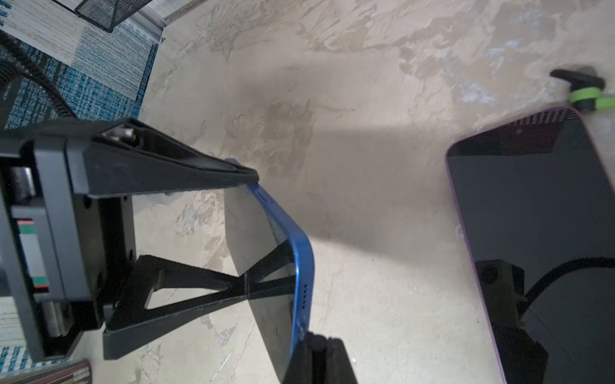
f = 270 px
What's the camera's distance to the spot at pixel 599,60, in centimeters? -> The spot at pixel 599,60 lies at roughly 15.6 cm from the camera.
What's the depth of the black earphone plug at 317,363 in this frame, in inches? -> The black earphone plug at 317,363 has a depth from the camera of 3.3 in.
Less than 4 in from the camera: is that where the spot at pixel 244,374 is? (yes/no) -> no
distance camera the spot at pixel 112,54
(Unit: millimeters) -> The distance between the lens and the spot at pixel 112,54 is 573 mm.
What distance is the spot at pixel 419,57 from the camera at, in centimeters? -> Looking through the camera, the spot at pixel 419,57 is about 22.5 cm away.
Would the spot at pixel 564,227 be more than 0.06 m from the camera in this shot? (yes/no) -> yes
